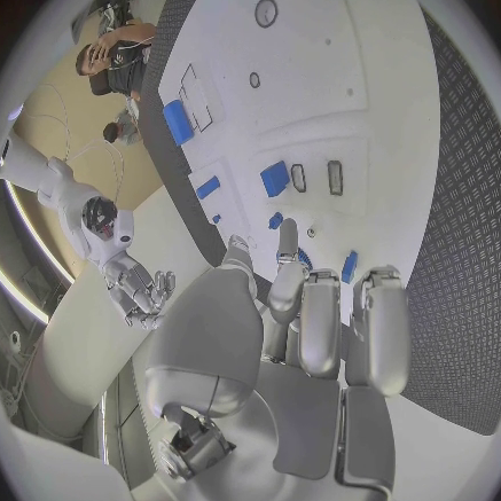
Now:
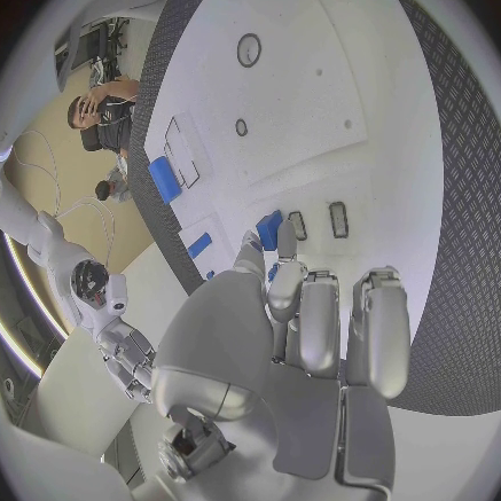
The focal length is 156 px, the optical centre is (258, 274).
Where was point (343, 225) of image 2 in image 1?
[339, 183]
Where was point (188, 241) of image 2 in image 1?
[197, 183]
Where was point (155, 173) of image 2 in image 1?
[169, 116]
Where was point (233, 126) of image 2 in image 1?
[247, 78]
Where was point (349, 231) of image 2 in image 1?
[343, 189]
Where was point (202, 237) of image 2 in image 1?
[211, 180]
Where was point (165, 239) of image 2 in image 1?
[174, 180]
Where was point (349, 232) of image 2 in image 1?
[343, 190]
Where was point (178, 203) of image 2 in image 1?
[189, 146]
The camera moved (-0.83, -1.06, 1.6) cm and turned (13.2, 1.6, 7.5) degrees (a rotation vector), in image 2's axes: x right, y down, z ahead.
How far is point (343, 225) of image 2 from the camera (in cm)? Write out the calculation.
In image 1: (339, 183)
Lens distortion: too large to triangulate
Depth by eye ≈ 10.4 cm
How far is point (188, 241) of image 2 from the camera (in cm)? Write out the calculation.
In image 1: (197, 183)
Lens distortion: too large to triangulate
Depth by eye ≈ 28.3 cm
